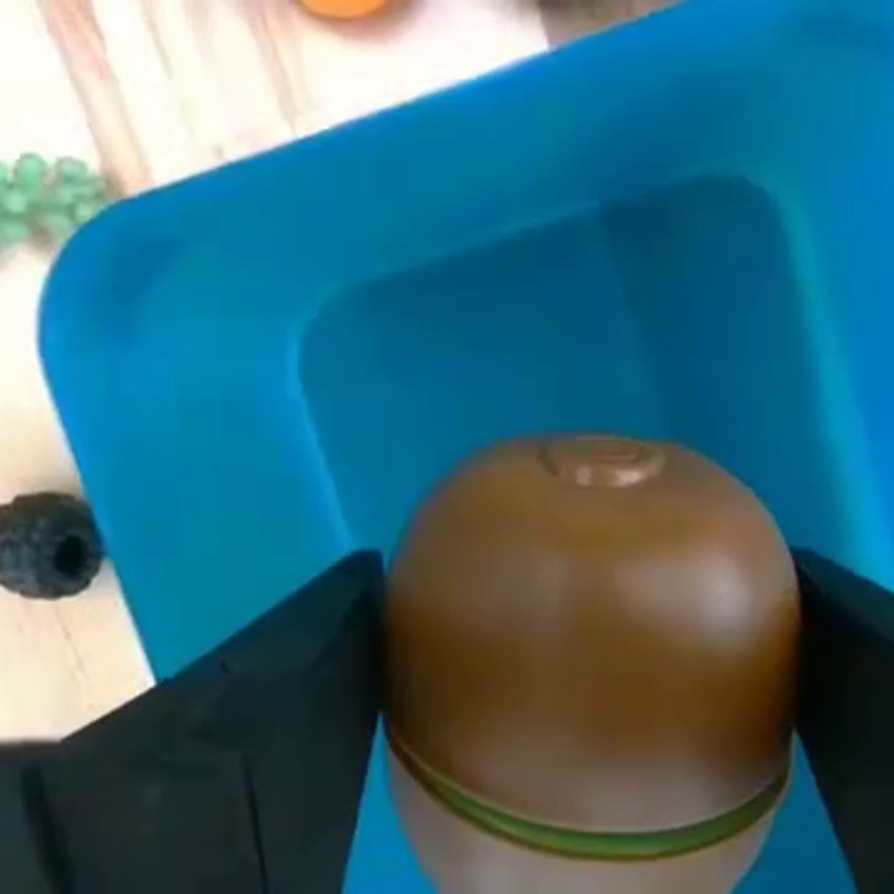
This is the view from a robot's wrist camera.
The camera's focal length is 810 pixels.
Query: In image terms, is the needed movement of the teal-blue plastic tupperware to the left or to the right to align it with the gripper?
Result: Left
Query: If the gripper moves 3 centimetres straight forward, do its fingertips undershoot the position level with the teal-blue plastic tupperware? Return a boolean.
Result: True
Query: Going by the picture alone, is the teal-blue plastic tupperware up or down from the brown round toy fruit at [592, 597]? One word.
Result: Up
Query: Which way does the teal-blue plastic tupperware need to move relative to the camera to reach the brown round toy fruit at [592, 597], farther or closer?
Result: Closer
Query: Assuming the camera doesn't move, which way should the brown round toy fruit at [592, 597] be pushed sideways so it sits in the horizontal centre of the image?
Result: Left
